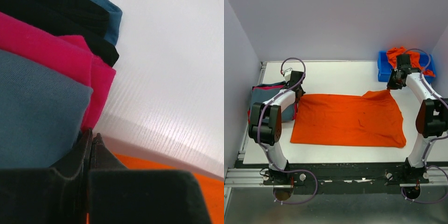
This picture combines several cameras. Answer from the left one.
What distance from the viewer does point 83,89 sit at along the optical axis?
10.6cm

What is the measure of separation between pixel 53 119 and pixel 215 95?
19.8cm

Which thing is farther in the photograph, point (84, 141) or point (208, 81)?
point (208, 81)

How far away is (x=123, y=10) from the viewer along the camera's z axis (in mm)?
199

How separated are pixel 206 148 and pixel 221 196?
0.060 m

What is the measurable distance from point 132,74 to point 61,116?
0.125 metres

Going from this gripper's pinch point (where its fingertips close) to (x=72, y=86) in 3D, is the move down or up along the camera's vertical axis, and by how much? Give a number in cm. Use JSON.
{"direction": "up", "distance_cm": 3.5}

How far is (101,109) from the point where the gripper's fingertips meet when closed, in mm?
23

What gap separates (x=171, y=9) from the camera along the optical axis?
0.677 ft

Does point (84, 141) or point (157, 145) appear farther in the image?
point (157, 145)

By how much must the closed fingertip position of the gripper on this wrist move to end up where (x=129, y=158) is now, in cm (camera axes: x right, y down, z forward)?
(3.4, 3.2, 5.7)

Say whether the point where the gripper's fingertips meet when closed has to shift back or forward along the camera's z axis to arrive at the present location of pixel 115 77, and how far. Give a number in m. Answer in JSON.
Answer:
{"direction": "forward", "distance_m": 0.053}

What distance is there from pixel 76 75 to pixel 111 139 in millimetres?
107

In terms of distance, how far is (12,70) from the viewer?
9.9 cm

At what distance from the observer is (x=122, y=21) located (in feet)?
0.654

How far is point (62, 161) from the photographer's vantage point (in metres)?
0.087

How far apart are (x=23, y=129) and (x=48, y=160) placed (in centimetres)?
2.2

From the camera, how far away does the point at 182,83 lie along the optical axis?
0.702ft

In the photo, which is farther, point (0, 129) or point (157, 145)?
point (157, 145)

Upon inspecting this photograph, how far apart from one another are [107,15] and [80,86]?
9.8cm

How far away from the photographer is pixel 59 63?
0.365ft

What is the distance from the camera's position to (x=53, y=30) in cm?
14.3

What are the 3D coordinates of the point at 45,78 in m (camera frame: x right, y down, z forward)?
(-0.038, -0.019, 0.102)

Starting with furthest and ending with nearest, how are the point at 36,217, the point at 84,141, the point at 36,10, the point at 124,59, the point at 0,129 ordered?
the point at 124,59
the point at 36,10
the point at 84,141
the point at 0,129
the point at 36,217

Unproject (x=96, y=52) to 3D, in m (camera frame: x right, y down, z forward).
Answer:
(-0.013, -0.049, 0.151)

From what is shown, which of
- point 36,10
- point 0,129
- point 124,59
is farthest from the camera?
point 124,59

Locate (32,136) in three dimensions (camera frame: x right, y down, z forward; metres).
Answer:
(-0.044, 0.014, 0.098)
